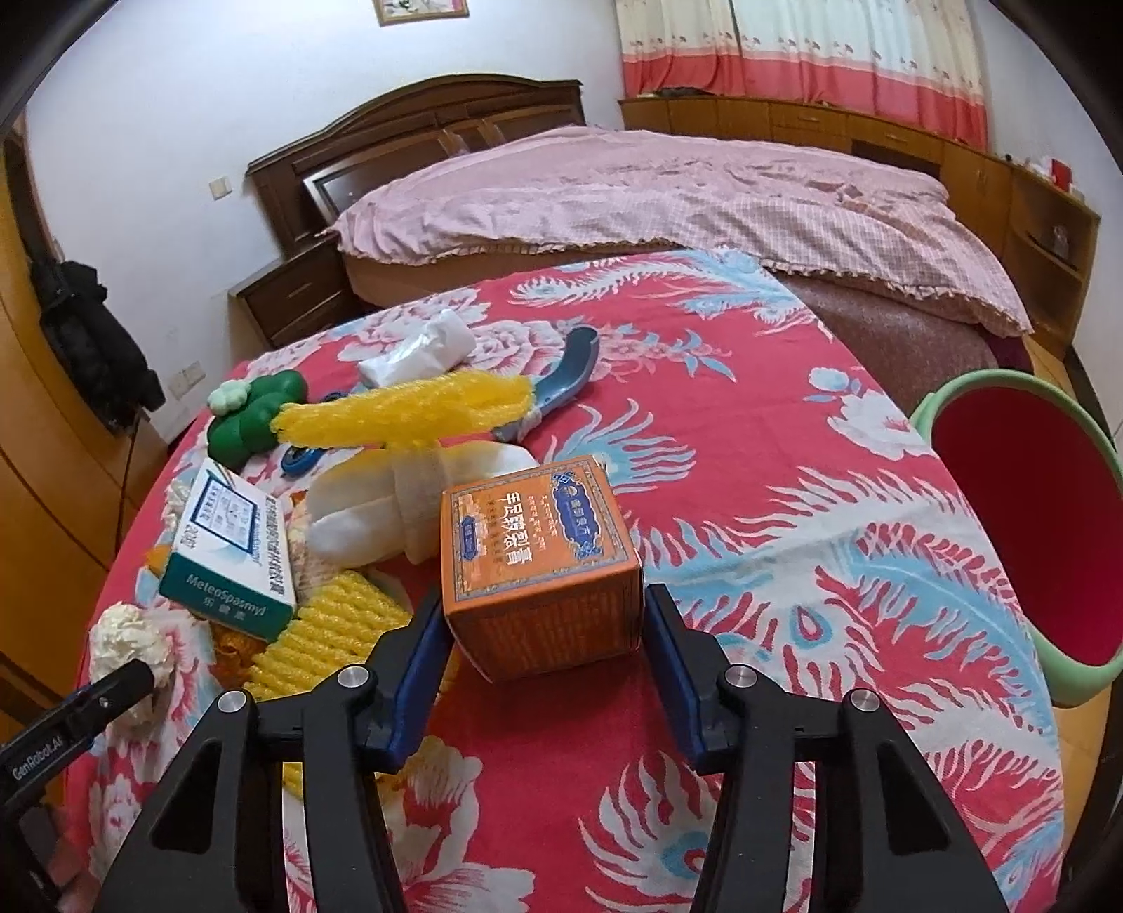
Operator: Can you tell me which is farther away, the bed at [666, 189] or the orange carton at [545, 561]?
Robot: Probably the bed.
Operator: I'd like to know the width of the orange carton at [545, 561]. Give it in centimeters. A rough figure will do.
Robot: 5 cm
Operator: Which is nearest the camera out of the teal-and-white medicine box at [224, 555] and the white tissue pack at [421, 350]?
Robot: Going with the teal-and-white medicine box.
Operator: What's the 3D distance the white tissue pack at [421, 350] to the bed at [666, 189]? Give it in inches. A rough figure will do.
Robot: My estimate is 28 in.
